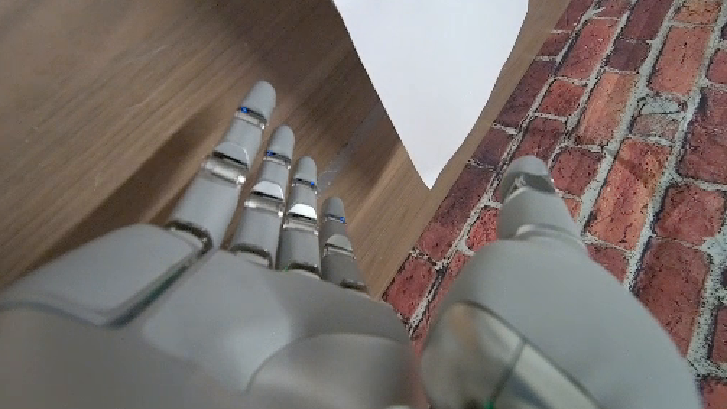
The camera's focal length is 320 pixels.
what is distance of the point at [304, 146] to the camera
Measure in millimetres.
Approximately 269 millimetres.

I'd like to know the distance between the point at [188, 3] and the point at [435, 307]. Measure in millimetres.
About 434 millimetres, straight-line.

How far from the camera would you say the point at [68, 188] is? Measure in millimetres.
Around 157 millimetres.

distance camera the point at [435, 307]
Measure in millimetres.
474 millimetres from the camera.

How far is the point at [110, 201] from where the picture was taken? Measure in millimetres.
It's 173 millimetres away.

I'd like the distance from the camera to the point at [375, 46]. Measure in millimetres.
The depth is 179 millimetres.

how far the point at [198, 36] from the point at [304, 146]
Measure in millimetres.
approx 110 millimetres

what is distance of the point at [198, 36] to the camera
Measure in millimetres.
I'd estimate 178 millimetres.

